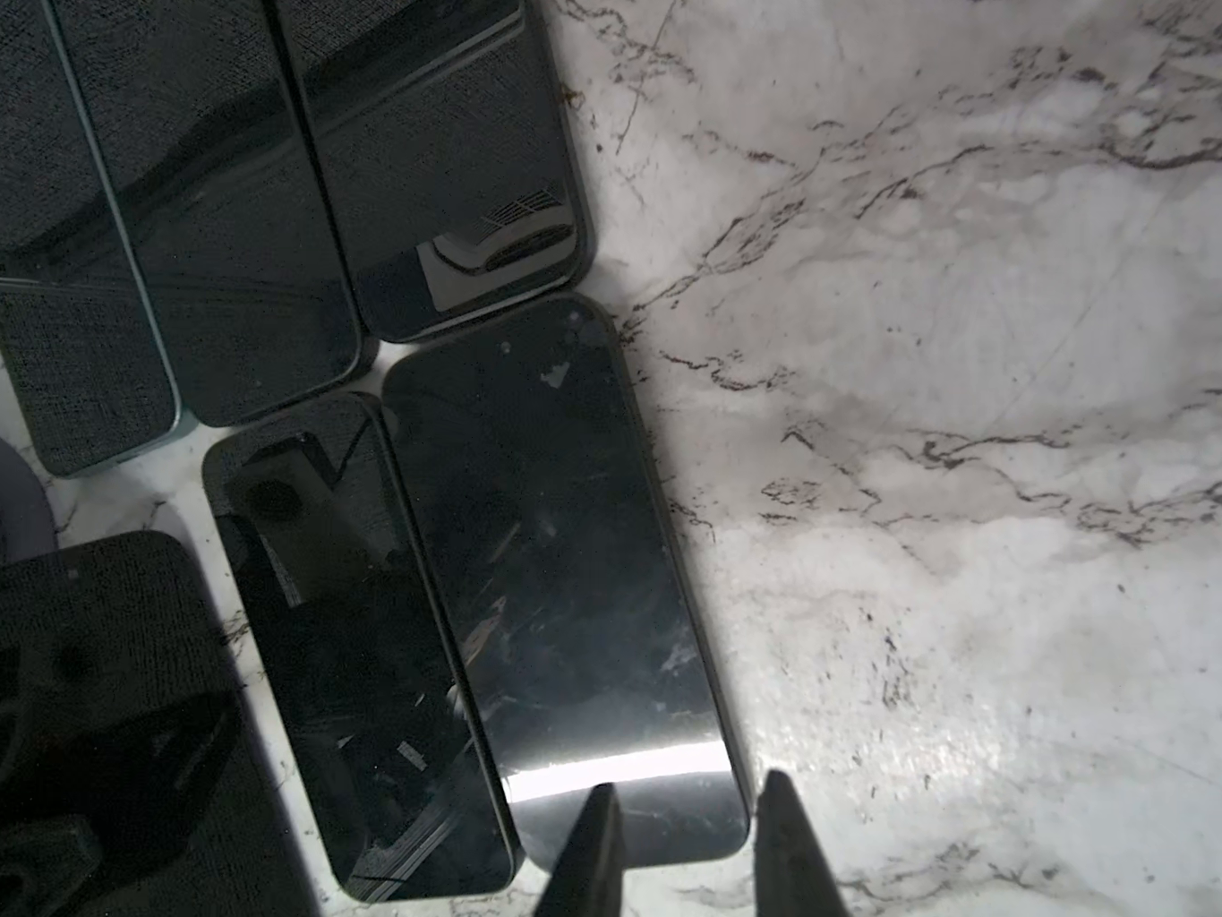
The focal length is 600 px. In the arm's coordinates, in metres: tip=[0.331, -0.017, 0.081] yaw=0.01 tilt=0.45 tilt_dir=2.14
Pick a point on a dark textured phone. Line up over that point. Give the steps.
Dark textured phone: pixel (313, 518)
Going straight down, the gripper lands at: (726, 649)
Offset right in the picture ≈ -0.126 m
Offset up in the picture ≈ 0.031 m
Picture right, in the arm's axes = (cos(yaw), sin(yaw)) = (cos(0.01), sin(0.01)) = (1.000, 0.010)
Picture up, in the arm's axes = (-sin(yaw), cos(yaw)) = (-0.010, 1.000)
Move = offset right · picture right + offset up · picture up = -0.126 · (1.000, 0.010) + 0.031 · (-0.010, 1.000) = (-0.126, 0.030) m
Target = tip + move = (0.331, -0.017) + (-0.126, 0.030) = (0.205, 0.013) m
Length of the move = √((-0.126)² + 0.030²) = 0.130 m
Lined up already (within 0.02 m)? 0.130 ≥ 0.02, so no
